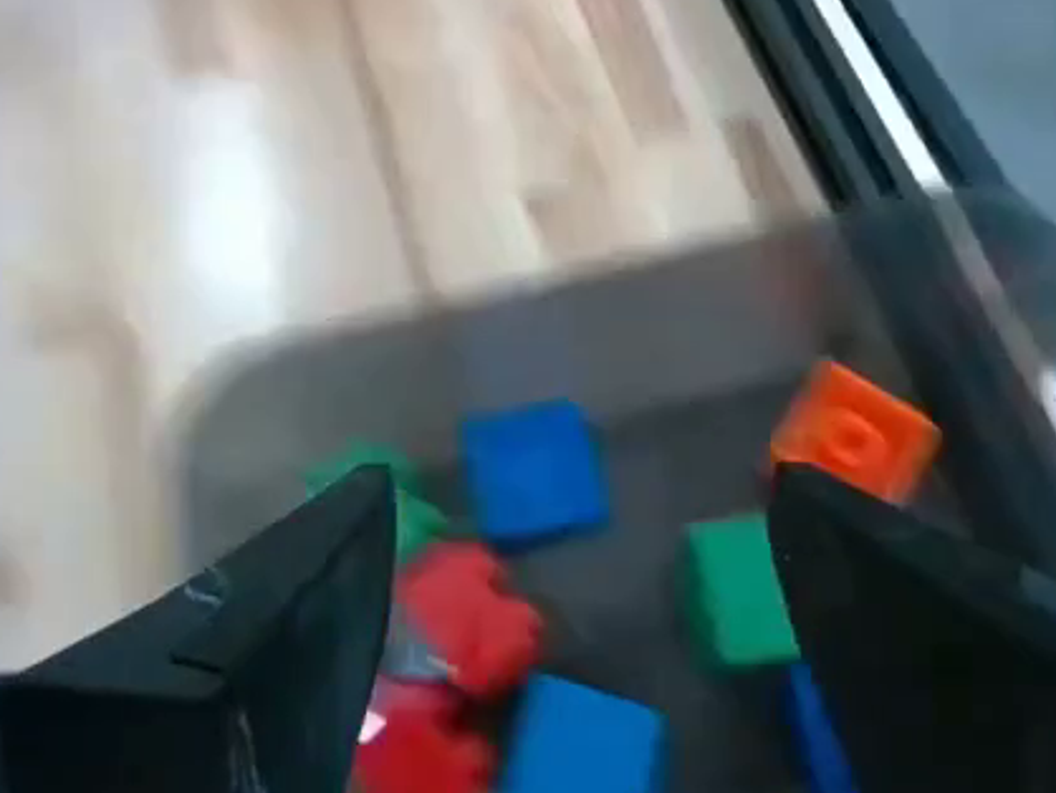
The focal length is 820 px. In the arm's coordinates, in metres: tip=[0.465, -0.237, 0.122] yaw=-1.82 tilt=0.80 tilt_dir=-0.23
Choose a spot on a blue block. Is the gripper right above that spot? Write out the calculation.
Blue block: pixel (587, 741)
Spot straight below the gripper: (573, 633)
Offset right in the image ≈ 0.002 m
Offset up in the image ≈ -0.027 m
Image right, in the arm's axes = (cos(yaw), sin(yaw)) = (cos(-1.82), sin(-1.82)) = (-0.247, -0.969)
Image up, in the arm's axes = (-sin(yaw), cos(yaw)) = (0.969, -0.247)
Move = offset right * image right + offset up * image up = 0.002 * (-0.247, -0.969) + (-0.027) * (0.969, -0.247) = (-0.027, 0.005) m
Target = tip + move = (0.465, -0.237) + (-0.027, 0.005) = (0.438, -0.232) m
Distance to move = sqrt((-0.027)^2 + 0.005^2) = 0.027 m
Lined up (within 0.02 m)? 0.027 >= 0.02, so no
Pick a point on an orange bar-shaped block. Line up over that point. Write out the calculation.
Orange bar-shaped block: pixel (857, 433)
Spot straight below the gripper: (573, 633)
Offset right in the image ≈ 0.075 m
Offset up in the image ≈ 0.047 m
Image right, in the arm's axes = (cos(yaw), sin(yaw)) = (cos(-1.82), sin(-1.82)) = (-0.247, -0.969)
Image up, in the arm's axes = (-sin(yaw), cos(yaw)) = (0.969, -0.247)
Move = offset right * image right + offset up * image up = 0.075 * (-0.247, -0.969) + 0.047 * (0.969, -0.247) = (0.027, -0.084) m
Target = tip + move = (0.465, -0.237) + (0.027, -0.084) = (0.492, -0.321) m
Distance to move = sqrt(0.027^2 + (-0.084)^2) = 0.088 m
Lined up before the move (within 0.02 m)? 0.088 >= 0.02, so no
